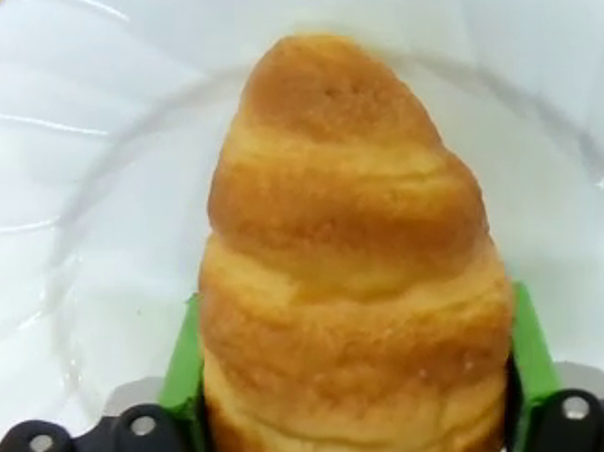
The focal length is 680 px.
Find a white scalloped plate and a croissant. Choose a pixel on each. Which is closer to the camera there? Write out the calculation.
White scalloped plate: pixel (60, 143), depth ≈ 13.2 cm
Croissant: pixel (351, 295), depth ≈ 10.5 cm
Compare the depths: 10.5 < 13.2
Closer: croissant
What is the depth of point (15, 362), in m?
0.153
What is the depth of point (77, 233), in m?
0.140
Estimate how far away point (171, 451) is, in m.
0.093
